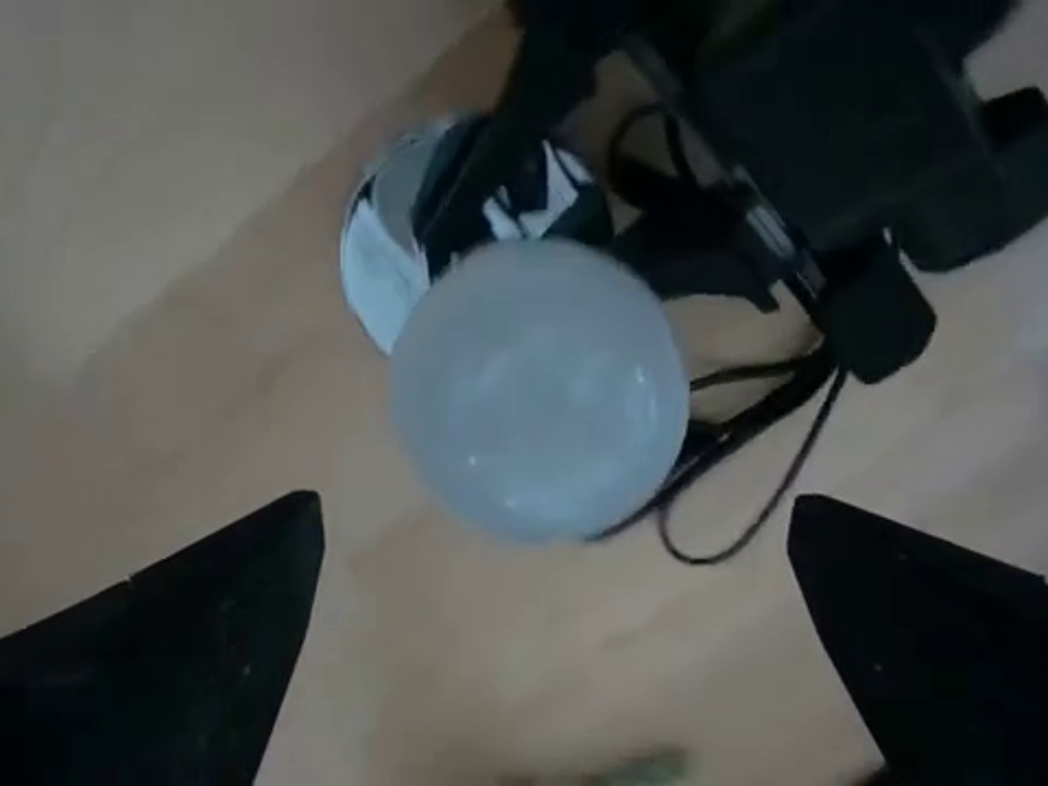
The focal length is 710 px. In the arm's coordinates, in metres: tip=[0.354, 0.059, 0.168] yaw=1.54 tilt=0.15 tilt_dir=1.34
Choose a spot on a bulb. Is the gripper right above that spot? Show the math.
Bulb: pixel (536, 370)
Where the gripper would land: (519, 445)
Error right in the image ≈ 0.003 m
Error up in the image ≈ 0.014 m
Image right, in the arm's axes = (cos(yaw), sin(yaw)) = (cos(1.54), sin(1.54)) = (0.031, 1.000)
Image up, in the arm's axes = (-sin(yaw), cos(yaw)) = (-1.000, 0.031)
Move = error right × image right + error up × image up = 0.003 × (0.031, 1.000) + 0.014 × (-1.000, 0.031) = (-0.014, 0.003) m
Goal = tip + move = (0.354, 0.059) + (-0.014, 0.003) = (0.340, 0.062) m
Distance to move = √((-0.014)² + 0.003²) = 0.014 m
Lined up (within 0.02 m)? 0.014 < 0.02, so yes
